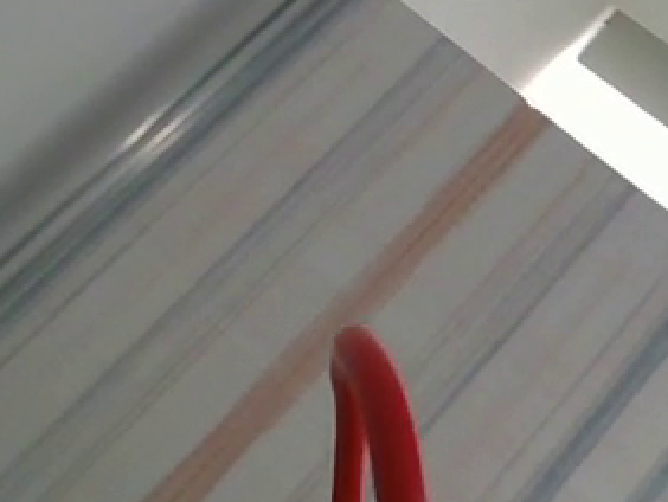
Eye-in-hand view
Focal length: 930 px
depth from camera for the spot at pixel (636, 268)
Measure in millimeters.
The camera is 857 mm from the spot at pixel (636, 268).
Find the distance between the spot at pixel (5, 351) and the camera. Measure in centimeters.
82.3 cm from the camera.
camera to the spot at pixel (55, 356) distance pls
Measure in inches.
Roughly 32.4 in from the viewpoint.
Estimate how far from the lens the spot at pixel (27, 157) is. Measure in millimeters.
The spot at pixel (27, 157) sits about 877 mm away.
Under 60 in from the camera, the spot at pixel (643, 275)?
yes
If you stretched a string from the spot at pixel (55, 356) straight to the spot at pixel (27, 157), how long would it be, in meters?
The distance is about 0.195 m.
